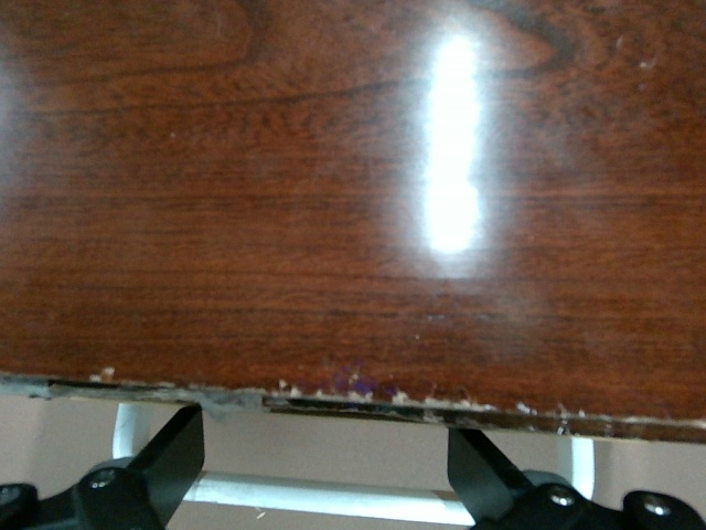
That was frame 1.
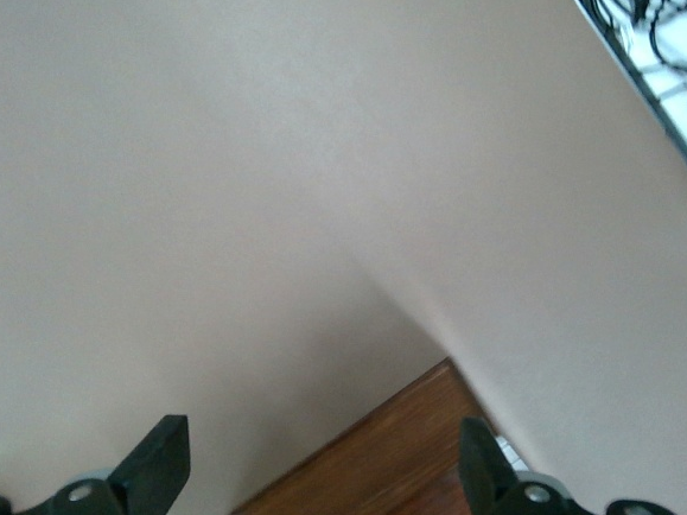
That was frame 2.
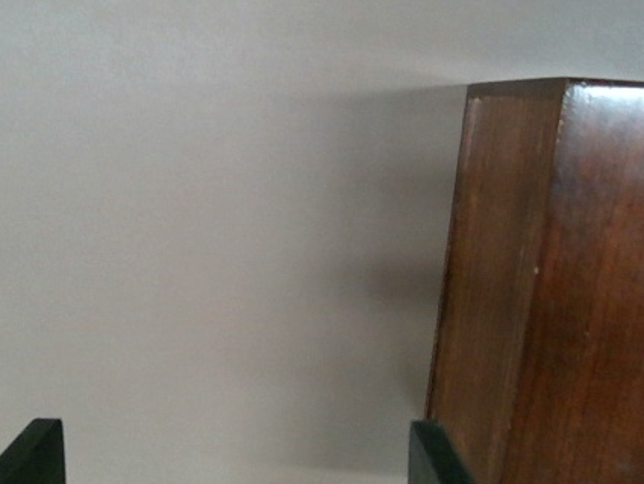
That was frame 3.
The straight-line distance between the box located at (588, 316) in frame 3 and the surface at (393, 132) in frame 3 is 25.2 cm.
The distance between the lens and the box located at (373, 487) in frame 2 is 39.3 cm.
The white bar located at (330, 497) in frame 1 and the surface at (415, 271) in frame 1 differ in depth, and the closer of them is the surface at (415, 271) in frame 1.
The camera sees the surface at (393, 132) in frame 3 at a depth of 55.4 cm.
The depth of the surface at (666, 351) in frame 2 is 53.8 cm.
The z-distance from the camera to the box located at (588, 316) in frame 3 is 37.5 cm.
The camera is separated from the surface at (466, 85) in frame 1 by 12.0 cm.
